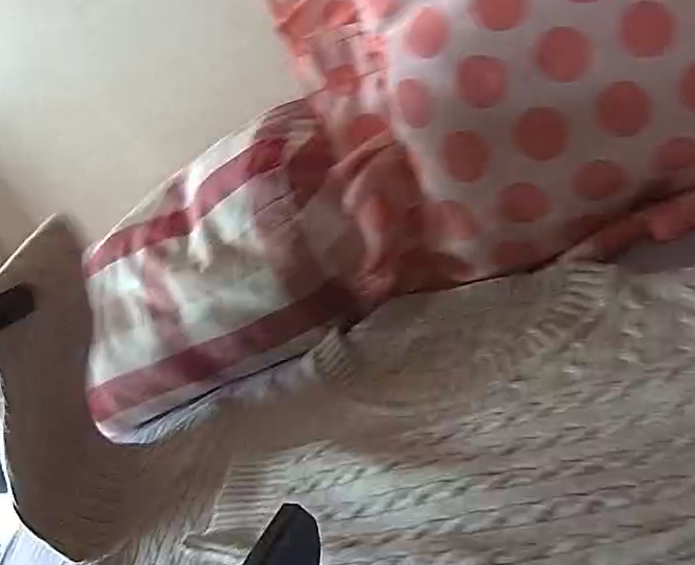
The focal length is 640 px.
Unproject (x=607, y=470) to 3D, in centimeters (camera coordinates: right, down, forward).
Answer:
(9.9, 7.3, 22.5)

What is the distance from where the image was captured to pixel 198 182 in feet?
1.604

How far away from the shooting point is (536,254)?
361mm

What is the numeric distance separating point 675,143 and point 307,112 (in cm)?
25.3

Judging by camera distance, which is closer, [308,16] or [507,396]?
[507,396]

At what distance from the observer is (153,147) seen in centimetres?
61.3

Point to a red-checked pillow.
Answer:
[201,308]

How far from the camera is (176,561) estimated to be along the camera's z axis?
36.6 centimetres

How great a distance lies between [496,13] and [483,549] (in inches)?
9.89

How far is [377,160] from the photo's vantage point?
0.389 m

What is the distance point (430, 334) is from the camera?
388 millimetres

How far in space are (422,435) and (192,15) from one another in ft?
1.339

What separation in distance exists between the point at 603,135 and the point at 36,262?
1.079ft

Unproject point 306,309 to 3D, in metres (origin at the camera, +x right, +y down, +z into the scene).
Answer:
(-0.028, 0.018, 0.436)

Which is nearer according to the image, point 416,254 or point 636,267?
point 636,267

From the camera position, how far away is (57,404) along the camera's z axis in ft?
1.219

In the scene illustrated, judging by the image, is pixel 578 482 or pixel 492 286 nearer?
pixel 578 482

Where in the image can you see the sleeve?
(53, 435)

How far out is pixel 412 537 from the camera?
263 mm
